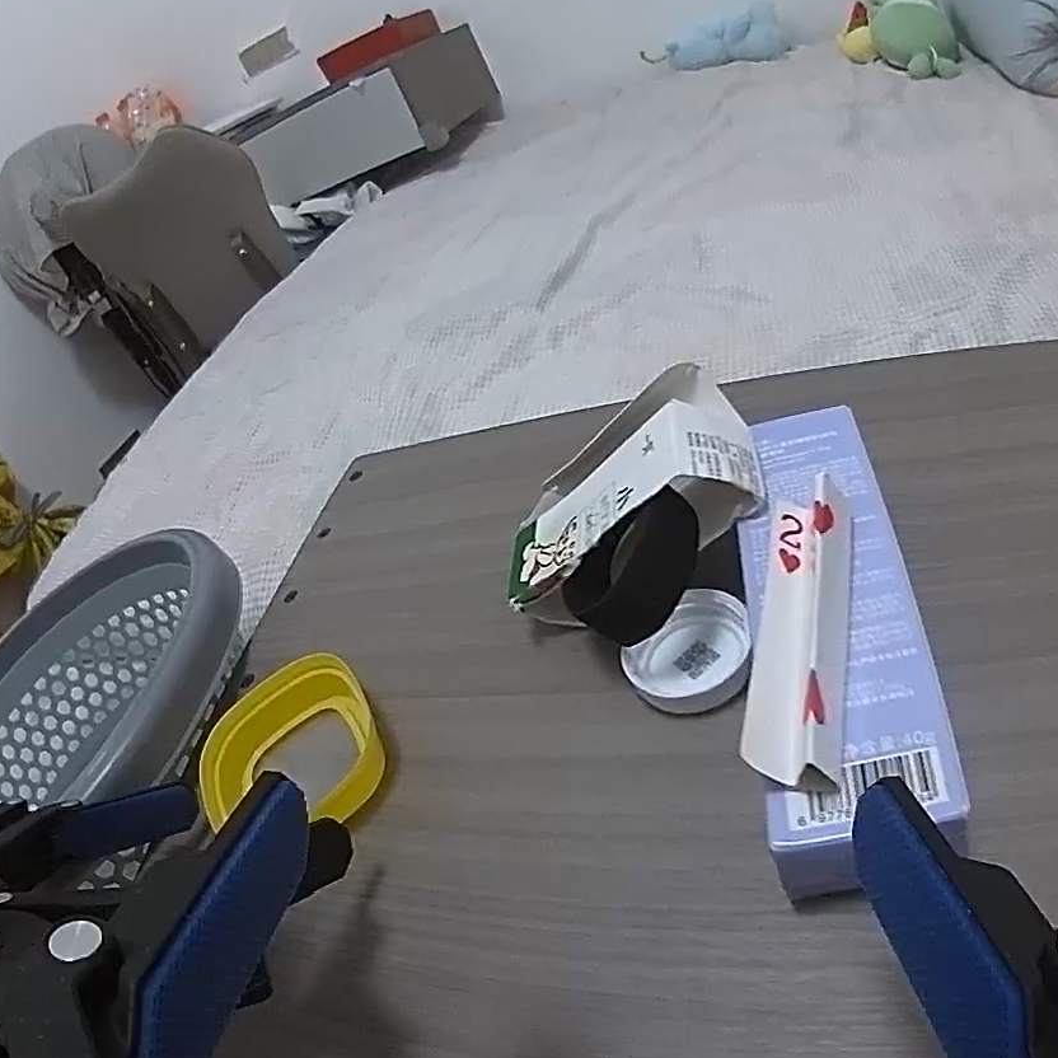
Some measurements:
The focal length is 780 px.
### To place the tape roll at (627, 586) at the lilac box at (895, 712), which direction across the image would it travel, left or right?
right

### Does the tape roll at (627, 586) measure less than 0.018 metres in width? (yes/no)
no

